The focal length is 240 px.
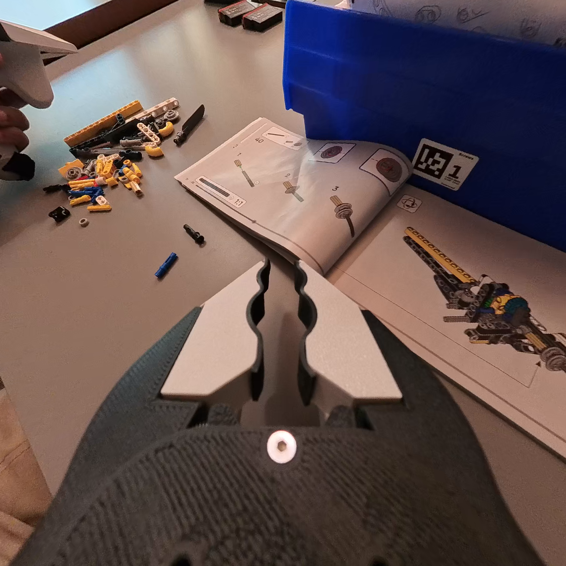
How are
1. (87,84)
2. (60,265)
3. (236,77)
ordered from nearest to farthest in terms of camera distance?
(60,265) < (236,77) < (87,84)

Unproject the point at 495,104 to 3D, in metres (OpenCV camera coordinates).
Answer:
(0.117, -0.099, 0.131)

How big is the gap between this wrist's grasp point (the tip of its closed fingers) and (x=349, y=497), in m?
0.122

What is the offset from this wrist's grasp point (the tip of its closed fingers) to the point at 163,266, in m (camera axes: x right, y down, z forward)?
(-0.098, 0.001, 0.042)

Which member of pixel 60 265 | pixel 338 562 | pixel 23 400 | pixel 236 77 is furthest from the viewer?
pixel 236 77

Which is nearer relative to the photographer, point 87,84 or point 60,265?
point 60,265

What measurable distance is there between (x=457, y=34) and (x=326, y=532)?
0.663 ft

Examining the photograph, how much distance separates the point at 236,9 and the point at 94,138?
34.4 cm

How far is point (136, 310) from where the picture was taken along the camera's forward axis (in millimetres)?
185

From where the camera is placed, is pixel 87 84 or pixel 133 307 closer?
pixel 133 307

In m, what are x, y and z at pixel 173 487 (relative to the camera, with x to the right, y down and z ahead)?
(-0.020, 0.038, 0.044)

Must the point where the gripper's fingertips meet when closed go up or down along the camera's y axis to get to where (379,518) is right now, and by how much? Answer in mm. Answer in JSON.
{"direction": "down", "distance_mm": 55}

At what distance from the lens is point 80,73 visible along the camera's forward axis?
0.381 metres

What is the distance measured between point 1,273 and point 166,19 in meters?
0.536

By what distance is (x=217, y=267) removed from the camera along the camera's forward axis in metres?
0.195

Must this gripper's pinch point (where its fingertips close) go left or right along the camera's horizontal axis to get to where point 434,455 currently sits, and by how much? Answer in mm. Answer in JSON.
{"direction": "right", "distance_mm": 33}

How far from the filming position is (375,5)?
142 mm

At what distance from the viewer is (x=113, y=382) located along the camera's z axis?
0.162m

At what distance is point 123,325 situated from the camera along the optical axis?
18.0 cm

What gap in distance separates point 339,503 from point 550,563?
15.4 cm

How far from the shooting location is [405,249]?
7.21 inches

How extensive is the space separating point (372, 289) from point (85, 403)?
0.211m

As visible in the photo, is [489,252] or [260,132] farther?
[260,132]

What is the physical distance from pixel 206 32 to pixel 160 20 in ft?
0.421

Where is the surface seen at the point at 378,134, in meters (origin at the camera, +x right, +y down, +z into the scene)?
(0.078, -0.121, 0.193)

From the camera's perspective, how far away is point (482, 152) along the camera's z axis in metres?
0.153

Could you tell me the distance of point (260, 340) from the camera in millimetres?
80
